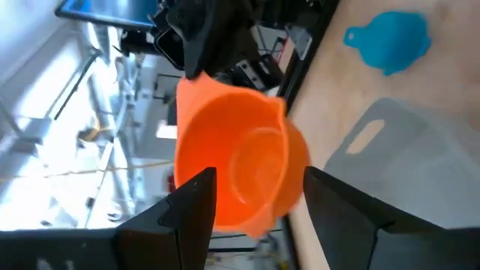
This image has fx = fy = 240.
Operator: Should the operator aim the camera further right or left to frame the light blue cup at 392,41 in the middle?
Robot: right
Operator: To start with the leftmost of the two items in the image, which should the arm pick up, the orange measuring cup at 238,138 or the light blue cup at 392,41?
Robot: the orange measuring cup
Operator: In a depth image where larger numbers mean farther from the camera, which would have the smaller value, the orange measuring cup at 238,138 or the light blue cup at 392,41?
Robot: the orange measuring cup
